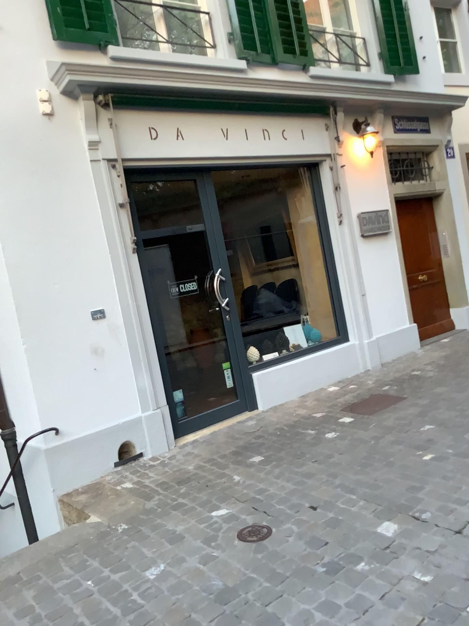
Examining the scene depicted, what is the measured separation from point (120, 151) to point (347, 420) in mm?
2875

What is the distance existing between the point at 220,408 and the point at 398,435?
1779 millimetres

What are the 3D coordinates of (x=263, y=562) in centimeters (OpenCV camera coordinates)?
(14, 121, 245)

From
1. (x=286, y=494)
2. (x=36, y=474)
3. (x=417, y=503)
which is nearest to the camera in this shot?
(x=417, y=503)

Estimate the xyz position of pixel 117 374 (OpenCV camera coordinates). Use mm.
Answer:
(-942, 551, 4203)

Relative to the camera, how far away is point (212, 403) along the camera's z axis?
4.95 metres

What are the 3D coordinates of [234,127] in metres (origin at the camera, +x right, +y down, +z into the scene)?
(0.01, -1.69, 4.90)

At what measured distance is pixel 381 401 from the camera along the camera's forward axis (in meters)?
4.54

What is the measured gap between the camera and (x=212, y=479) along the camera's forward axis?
138 inches

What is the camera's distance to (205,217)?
4914 mm

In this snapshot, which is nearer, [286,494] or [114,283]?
[286,494]

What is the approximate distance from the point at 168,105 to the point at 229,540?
3599 millimetres

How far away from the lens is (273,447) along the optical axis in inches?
154

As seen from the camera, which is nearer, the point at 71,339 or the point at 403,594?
the point at 403,594

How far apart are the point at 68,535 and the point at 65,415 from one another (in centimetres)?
106

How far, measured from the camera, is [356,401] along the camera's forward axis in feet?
15.4

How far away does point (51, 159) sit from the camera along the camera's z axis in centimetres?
396

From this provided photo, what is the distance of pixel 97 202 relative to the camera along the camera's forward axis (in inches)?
165

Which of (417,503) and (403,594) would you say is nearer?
(403,594)

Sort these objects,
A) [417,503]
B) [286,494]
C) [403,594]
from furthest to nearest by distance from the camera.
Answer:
[286,494], [417,503], [403,594]

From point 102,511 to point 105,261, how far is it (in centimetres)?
189

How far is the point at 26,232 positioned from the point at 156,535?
232 cm

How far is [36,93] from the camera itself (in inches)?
155
